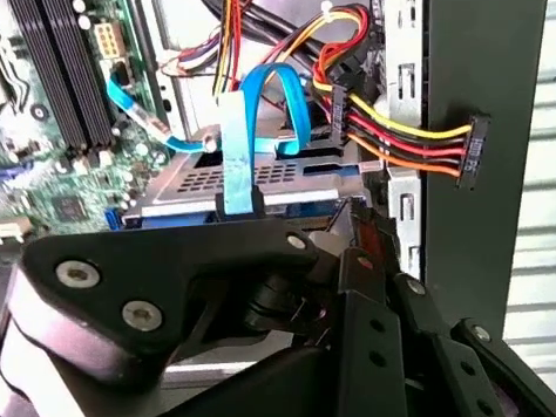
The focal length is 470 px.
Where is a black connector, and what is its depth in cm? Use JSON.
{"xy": [480, 122], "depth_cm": 14.6}
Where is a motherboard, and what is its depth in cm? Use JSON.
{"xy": [45, 158], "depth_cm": 33.4}
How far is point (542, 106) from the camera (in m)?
0.329
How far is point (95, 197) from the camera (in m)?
0.349
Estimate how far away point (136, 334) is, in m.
0.068
